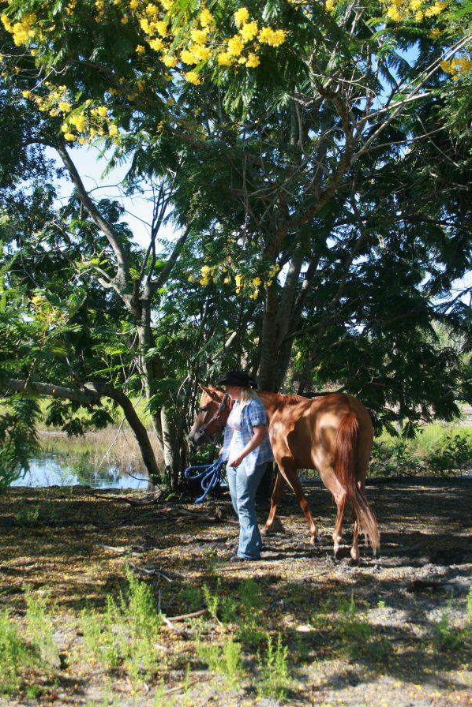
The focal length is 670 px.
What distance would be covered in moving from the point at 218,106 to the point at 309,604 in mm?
5538

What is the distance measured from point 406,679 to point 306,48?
522 centimetres

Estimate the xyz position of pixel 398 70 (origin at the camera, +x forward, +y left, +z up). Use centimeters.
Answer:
(847, -206, 358)

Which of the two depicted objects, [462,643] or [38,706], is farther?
[462,643]

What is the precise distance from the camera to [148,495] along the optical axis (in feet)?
32.1

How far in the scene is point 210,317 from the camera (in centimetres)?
883

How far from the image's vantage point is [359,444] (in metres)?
6.62

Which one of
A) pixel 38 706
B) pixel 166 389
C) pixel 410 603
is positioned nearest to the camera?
pixel 38 706

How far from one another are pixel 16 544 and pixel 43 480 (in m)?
7.88

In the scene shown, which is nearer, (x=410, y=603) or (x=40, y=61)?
(x=410, y=603)

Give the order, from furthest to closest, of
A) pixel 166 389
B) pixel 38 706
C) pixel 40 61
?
1. pixel 166 389
2. pixel 40 61
3. pixel 38 706

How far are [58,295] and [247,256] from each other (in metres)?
1.97

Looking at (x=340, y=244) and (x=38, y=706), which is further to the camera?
(x=340, y=244)

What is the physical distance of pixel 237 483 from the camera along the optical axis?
6.31m

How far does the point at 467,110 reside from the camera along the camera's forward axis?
7177 millimetres

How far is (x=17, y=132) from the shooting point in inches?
402

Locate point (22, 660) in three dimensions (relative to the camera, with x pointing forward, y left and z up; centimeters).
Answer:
(401, 126, -181)

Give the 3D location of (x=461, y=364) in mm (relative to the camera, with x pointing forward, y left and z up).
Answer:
(9825, -3292, -166)

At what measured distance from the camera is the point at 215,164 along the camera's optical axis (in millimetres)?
7491

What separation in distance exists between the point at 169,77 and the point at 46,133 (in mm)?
3730

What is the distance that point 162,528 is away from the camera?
25.8 feet

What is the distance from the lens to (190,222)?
856 centimetres

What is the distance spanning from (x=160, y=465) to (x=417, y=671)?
34.4 ft
